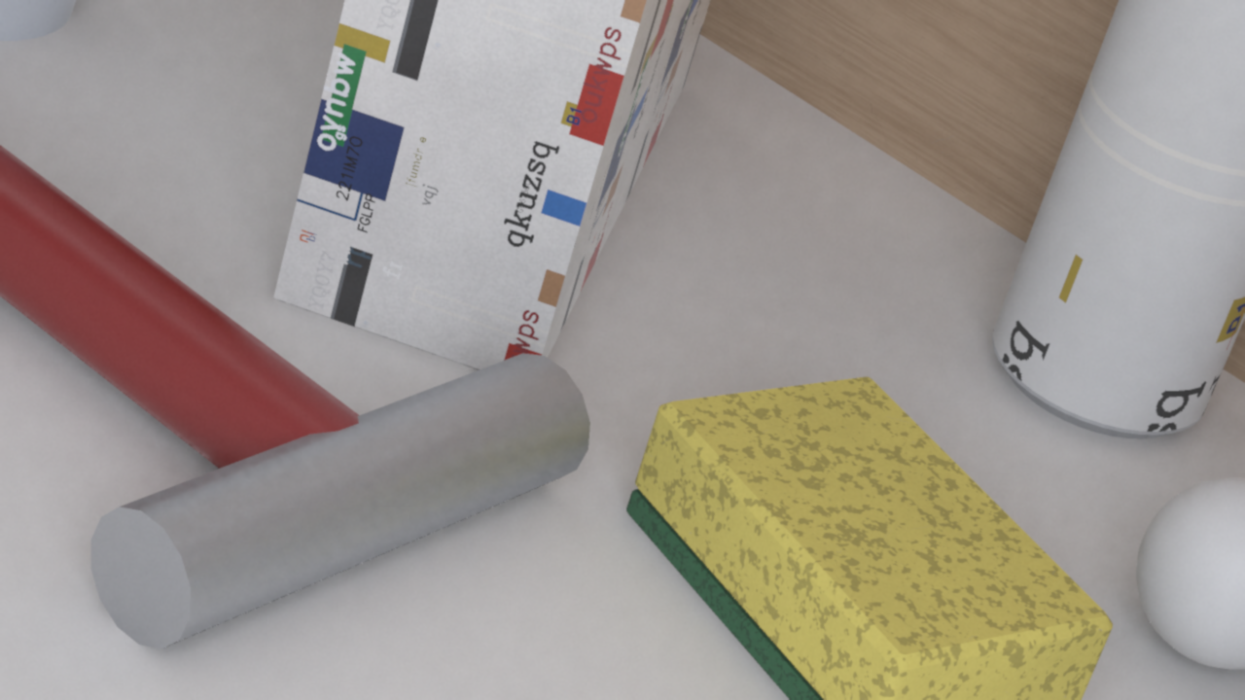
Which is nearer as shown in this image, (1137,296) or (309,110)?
(1137,296)

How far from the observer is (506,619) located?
24.00 inches

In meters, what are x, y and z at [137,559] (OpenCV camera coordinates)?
(-0.087, 0.038, 0.568)

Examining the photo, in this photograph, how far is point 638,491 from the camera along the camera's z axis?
0.648 m

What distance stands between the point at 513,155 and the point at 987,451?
0.134 metres

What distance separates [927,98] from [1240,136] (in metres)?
0.139

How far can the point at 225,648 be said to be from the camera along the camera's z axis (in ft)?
1.902

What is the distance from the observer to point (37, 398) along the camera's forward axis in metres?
0.631

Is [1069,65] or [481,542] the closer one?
[481,542]

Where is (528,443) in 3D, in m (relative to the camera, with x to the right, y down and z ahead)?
(-0.019, 0.019, 0.627)

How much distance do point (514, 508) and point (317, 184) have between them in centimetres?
8.4

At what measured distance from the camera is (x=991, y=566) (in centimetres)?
61.7

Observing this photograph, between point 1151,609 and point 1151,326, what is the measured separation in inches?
3.33

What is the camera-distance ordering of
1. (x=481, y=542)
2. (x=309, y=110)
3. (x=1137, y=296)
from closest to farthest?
(x=481, y=542) < (x=1137, y=296) < (x=309, y=110)

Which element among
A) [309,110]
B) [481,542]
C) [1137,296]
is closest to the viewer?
[481,542]

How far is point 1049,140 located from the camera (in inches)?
31.08

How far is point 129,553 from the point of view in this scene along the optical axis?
569mm

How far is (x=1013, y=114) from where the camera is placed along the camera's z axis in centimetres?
79.5

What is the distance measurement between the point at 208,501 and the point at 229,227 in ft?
0.480

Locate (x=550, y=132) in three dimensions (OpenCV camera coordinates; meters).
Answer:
(-0.015, -0.045, 0.651)

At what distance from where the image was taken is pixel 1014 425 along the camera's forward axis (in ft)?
2.372

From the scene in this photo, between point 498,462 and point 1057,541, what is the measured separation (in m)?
0.137

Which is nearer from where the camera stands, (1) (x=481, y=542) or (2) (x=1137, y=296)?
(1) (x=481, y=542)
